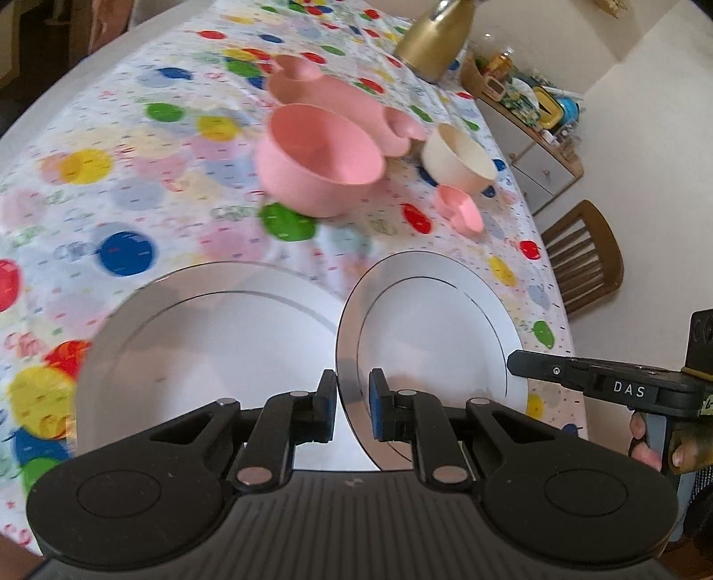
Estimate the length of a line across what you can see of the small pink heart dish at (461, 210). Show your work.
Real size ≈ 8.3 cm
Edges: (437, 186), (481, 233)
Size in pixels = √((481 - 437)² + (233 - 186)²) = 64 px
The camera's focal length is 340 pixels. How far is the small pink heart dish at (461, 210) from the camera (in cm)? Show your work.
Distance = focal length × real size / size in pixels = 340 × 8.3 / 64 = 44.1 cm
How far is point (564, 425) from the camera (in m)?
0.34
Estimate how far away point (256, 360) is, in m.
0.21
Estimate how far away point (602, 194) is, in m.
0.98
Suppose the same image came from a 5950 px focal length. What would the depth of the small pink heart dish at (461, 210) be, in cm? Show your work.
Distance = focal length × real size / size in pixels = 5950 × 8.3 / 64 = 771.6 cm
